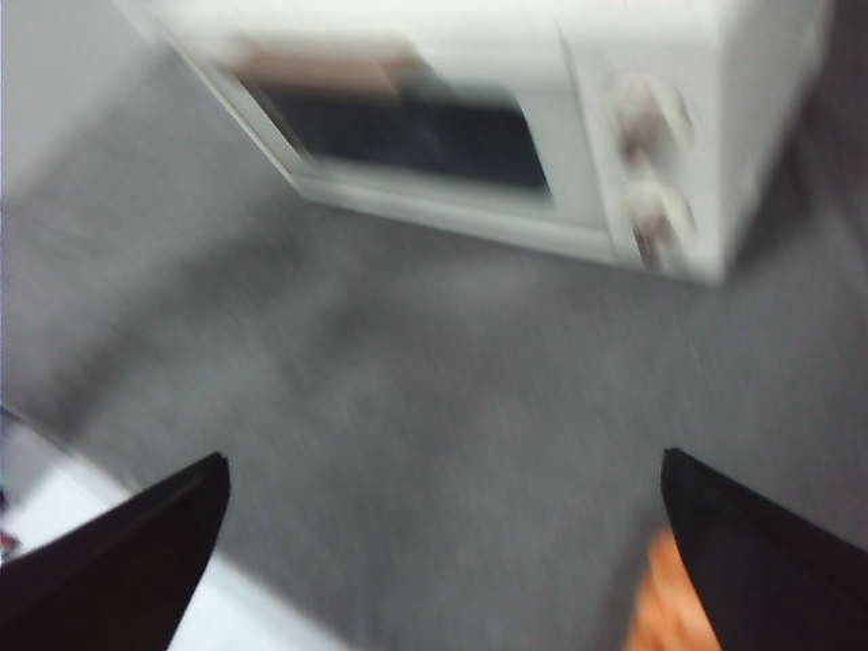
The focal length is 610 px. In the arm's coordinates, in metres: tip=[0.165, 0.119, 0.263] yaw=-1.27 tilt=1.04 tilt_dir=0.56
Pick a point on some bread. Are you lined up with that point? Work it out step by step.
Bread: pixel (672, 610)
Going straight down, the gripper lands at: (636, 645)
Gap right in the image ≈ 0.020 m
Gap up in the image ≈ 0.011 m
Image right, in the arm's axes = (cos(yaw), sin(yaw)) = (cos(-1.27), sin(-1.27)) = (0.296, -0.955)
Image up, in the arm's axes = (-sin(yaw), cos(yaw)) = (0.955, 0.296)
Move = gap right × image right + gap up × image up = 0.020 × (0.296, -0.955) + 0.011 × (0.955, 0.296) = (0.016, -0.016) m
Goal = tip + move = (0.165, 0.119) + (0.016, -0.016) = (0.181, 0.103) m
Distance to move = √(0.016² + (-0.016)²) = 0.023 m
Lined up (within 0.02 m)? 0.023 ≥ 0.02, so no
